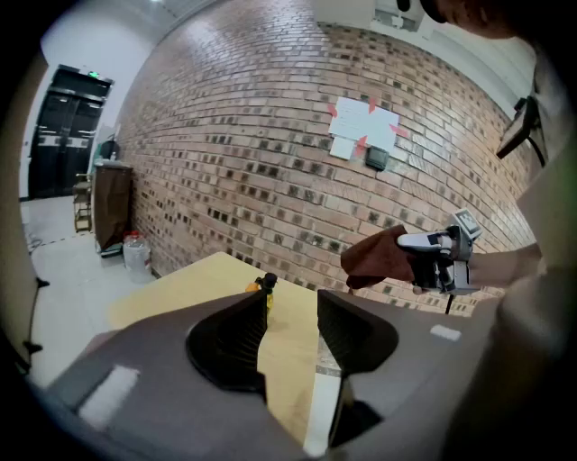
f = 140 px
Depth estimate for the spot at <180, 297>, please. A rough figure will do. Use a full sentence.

The spot at <180, 297> has a depth from the camera of 35 cm.

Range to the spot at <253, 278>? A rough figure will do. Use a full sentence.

The spot at <253, 278> appears at a camera distance of 60 cm.

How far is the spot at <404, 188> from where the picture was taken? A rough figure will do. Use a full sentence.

The depth of the spot at <404, 188> is 47 cm.

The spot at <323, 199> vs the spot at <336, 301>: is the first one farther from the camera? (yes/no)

Yes

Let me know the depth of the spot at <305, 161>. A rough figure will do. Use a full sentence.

The spot at <305, 161> sits 56 cm from the camera.

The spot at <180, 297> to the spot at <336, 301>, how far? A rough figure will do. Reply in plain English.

Straight-line distance, the spot at <180, 297> to the spot at <336, 301>: 52 cm.

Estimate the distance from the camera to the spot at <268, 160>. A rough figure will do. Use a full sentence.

From the lens, the spot at <268, 160> is about 60 cm away.

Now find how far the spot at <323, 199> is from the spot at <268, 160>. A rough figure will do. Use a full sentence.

Going straight from the spot at <268, 160> to the spot at <323, 199> covers 32 cm.

